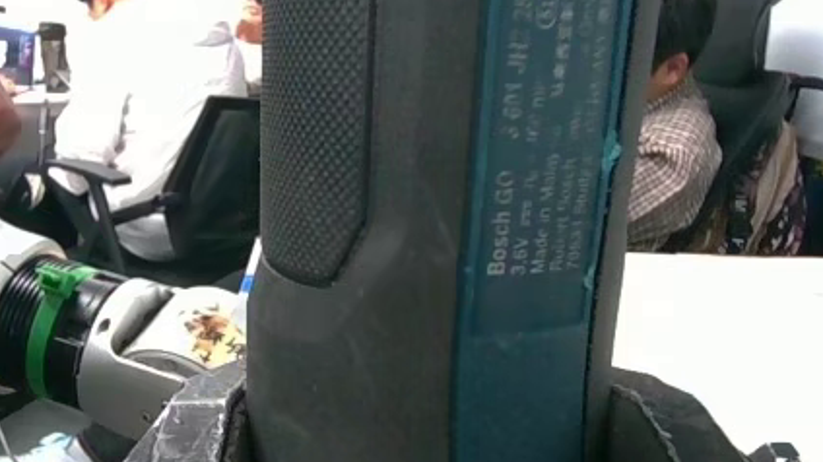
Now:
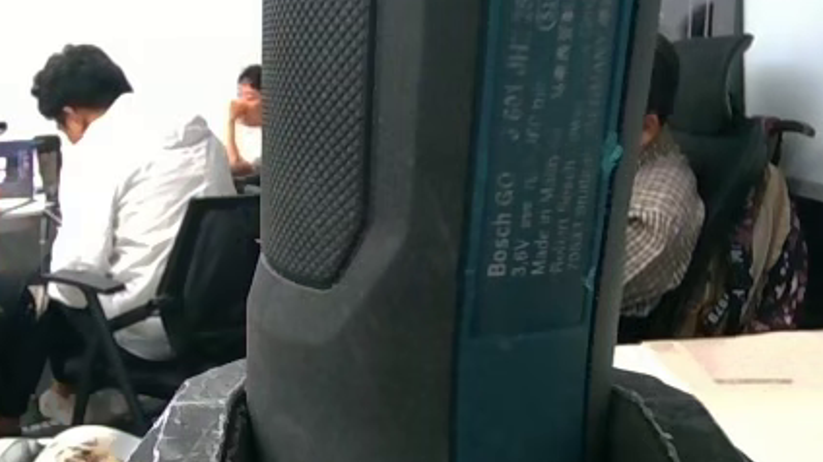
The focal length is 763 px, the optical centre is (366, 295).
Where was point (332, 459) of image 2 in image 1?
on the gripper
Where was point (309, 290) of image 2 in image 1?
moved
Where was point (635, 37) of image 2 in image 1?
on the gripper
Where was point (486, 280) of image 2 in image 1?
moved
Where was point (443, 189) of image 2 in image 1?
moved
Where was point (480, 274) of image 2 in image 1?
moved
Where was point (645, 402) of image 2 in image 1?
on the gripper
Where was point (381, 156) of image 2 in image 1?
on the gripper
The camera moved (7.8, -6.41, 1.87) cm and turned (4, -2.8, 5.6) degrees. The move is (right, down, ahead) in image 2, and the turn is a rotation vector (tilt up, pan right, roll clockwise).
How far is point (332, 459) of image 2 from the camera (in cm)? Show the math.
Same point in image 1: it moves with the camera, so can't triangulate
Depth ≈ 7.0 cm
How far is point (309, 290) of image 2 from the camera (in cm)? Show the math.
Same point in image 1: it moved, so can't triangulate
Depth ≈ 6.7 cm
